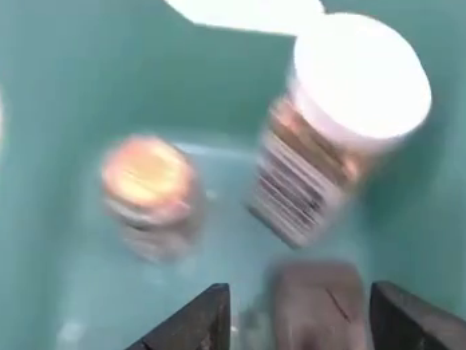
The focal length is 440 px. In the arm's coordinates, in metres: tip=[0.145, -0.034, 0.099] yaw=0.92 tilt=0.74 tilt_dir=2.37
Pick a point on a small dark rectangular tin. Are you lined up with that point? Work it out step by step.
Small dark rectangular tin: at (318, 347)
Where the gripper would land if lowered straight down: (273, 343)
Gap right in the image ≈ 0.018 m
Gap up in the image ≈ -0.002 m
Image right, in the arm's axes = (cos(yaw), sin(yaw)) = (cos(0.92), sin(0.92)) = (0.606, 0.796)
Image up, in the arm's axes = (-sin(yaw), cos(yaw)) = (-0.796, 0.606)
Move = gap right · image right + gap up · image up = 0.018 · (0.606, 0.796) + (-0.002) · (-0.796, 0.606) = (0.012, 0.013) m
New position = tip + move = (0.145, -0.034) + (0.012, 0.013) = (0.157, -0.021) m
Length of the move = √(0.012² + 0.013²) = 0.018 m
Lined up (within 0.02 m)? 0.018 < 0.02, so yes
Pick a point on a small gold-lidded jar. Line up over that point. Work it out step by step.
Small gold-lidded jar: at (151, 183)
Where the gripper would land if lowered straight down: (273, 343)
Gap right in the image ≈ -0.050 m
Gap up in the image ≈ 0.056 m
Image right, in the arm's axes = (cos(yaw), sin(yaw)) = (cos(0.92), sin(0.92)) = (0.606, 0.796)
Image up, in the arm's axes = (-sin(yaw), cos(yaw)) = (-0.796, 0.606)
Move = gap right · image right + gap up · image up = -0.050 · (0.606, 0.796) + 0.056 · (-0.796, 0.606) = (-0.075, -0.006) m
New position = tip + move = (0.145, -0.034) + (-0.075, -0.006) = (0.070, -0.040) m
Length of the move = √((-0.075)² + (-0.006)²) = 0.075 m
Lined up before the move (within 0.02 m)? 0.075 ≥ 0.02, so no
